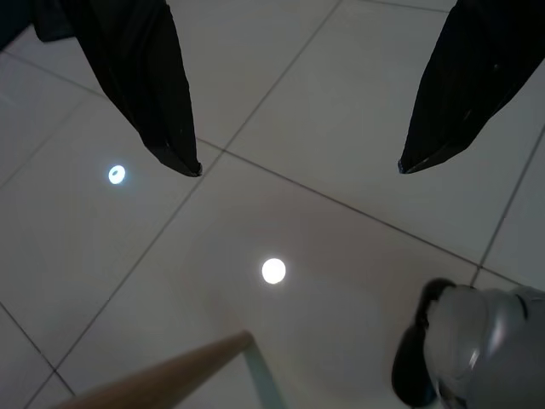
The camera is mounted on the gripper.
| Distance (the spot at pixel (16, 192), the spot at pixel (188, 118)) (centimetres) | 109.9 |
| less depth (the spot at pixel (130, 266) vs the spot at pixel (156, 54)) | spot at pixel (156, 54) |
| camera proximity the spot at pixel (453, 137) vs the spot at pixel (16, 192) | spot at pixel (453, 137) |
